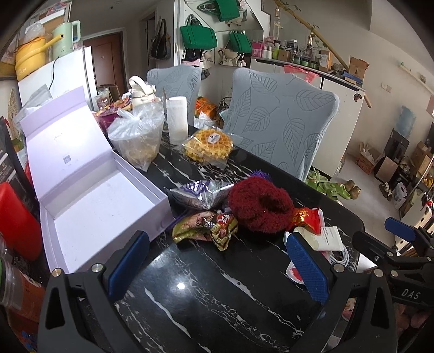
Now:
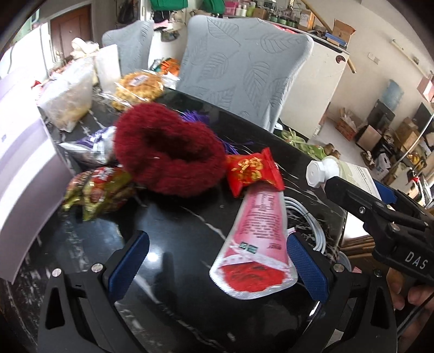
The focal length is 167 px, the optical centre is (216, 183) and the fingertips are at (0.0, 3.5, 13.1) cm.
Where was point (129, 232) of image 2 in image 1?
[230, 257]
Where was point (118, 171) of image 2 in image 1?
[231, 217]
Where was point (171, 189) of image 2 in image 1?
[269, 230]
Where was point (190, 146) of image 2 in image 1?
[279, 204]
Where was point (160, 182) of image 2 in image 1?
[264, 225]
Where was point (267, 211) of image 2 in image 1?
[315, 246]
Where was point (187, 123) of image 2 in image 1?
[279, 191]
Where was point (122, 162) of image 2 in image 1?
[244, 213]
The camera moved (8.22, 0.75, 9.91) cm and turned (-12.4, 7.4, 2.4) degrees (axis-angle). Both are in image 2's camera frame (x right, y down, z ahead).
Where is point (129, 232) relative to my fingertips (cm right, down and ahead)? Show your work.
Same point in image 1: (230, 257)
Lens distortion: too large to triangulate
Depth ≈ 14.4 cm
Right of the camera ≈ -8.6 cm
Down from the camera ≈ 4.8 cm
Offset = (right, down, depth) - fingertips = (-8.6, 4.8, 14.4) - (0.0, 3.5, 13.1) = (-8.6, 1.3, 1.3) cm
Would the fingertips close on that exact spot? no
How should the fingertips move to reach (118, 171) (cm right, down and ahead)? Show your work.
Same point in image 1: (231, 217)
Lens distortion: too large to triangulate
Depth ≈ 13.3 cm
Right of the camera ≈ -8.9 cm
Down from the camera ≈ -1.2 cm
Offset = (right, down, depth) - fingertips = (-8.9, -1.2, 13.3) - (0.0, 3.5, 13.1) = (-8.9, -4.7, 0.2) cm
Would the fingertips close on that exact spot? no
